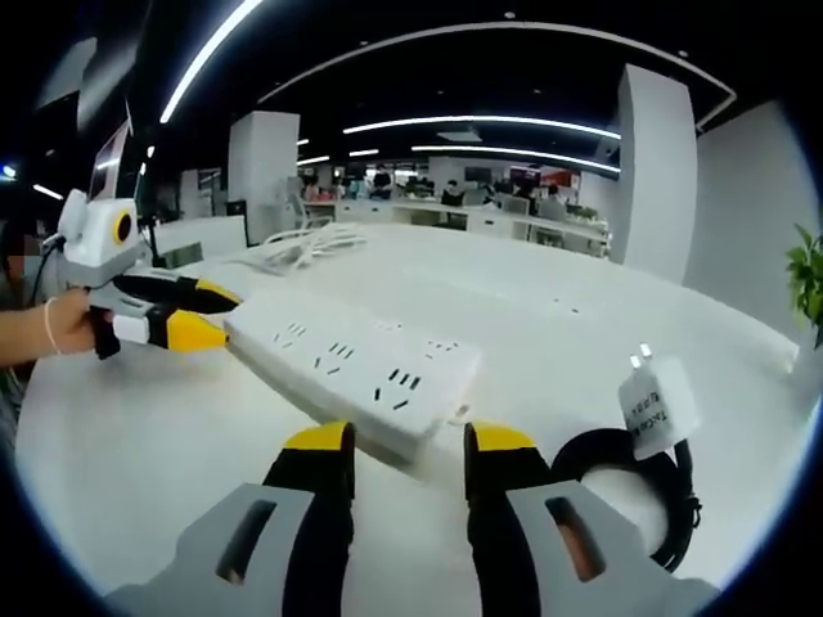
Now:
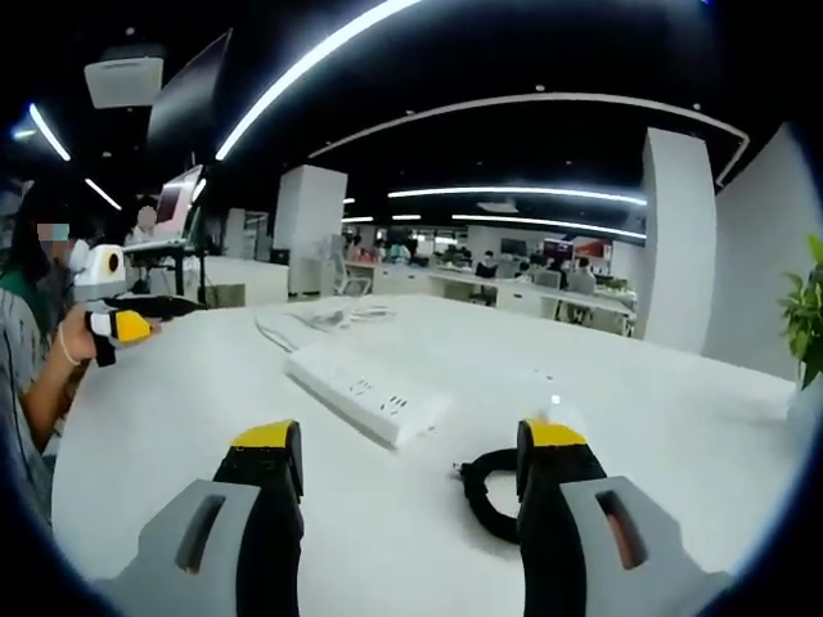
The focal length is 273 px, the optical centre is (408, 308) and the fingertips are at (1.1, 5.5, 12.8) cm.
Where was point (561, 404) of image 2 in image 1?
[654, 355]
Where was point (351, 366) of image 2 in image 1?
[320, 324]
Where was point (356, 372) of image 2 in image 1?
[328, 331]
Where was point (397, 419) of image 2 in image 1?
[408, 413]
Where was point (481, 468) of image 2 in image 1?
[572, 460]
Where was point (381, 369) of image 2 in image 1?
[363, 322]
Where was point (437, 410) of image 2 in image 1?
[467, 379]
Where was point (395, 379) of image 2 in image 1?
[390, 336]
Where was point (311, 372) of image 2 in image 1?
[258, 340]
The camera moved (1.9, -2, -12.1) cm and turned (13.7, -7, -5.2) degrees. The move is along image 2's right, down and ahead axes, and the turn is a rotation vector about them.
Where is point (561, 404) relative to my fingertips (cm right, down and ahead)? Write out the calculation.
Match in image 1: (654, 355)
Lens distortion: too large to triangulate
Depth ≈ 19.1 cm
Right of the camera ≈ 12.7 cm
Down from the camera ≈ 8.0 cm
From the fingertips = (right, down, depth) - fingertips = (12.7, 8.0, 19.1) - (1.1, 5.5, 12.8) = (11.6, 2.5, 6.3) cm
Between the fingers? no
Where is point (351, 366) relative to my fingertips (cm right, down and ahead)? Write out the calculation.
Match in image 1: (320, 324)
Lens distortion: too large to triangulate
Depth ≈ 31.1 cm
Right of the camera ≈ -6.7 cm
Down from the camera ≈ 6.9 cm
From the fingertips = (right, down, depth) - fingertips = (-6.7, 6.9, 31.1) - (1.1, 5.5, 12.8) = (-7.8, 1.4, 18.3) cm
Between the fingers? no
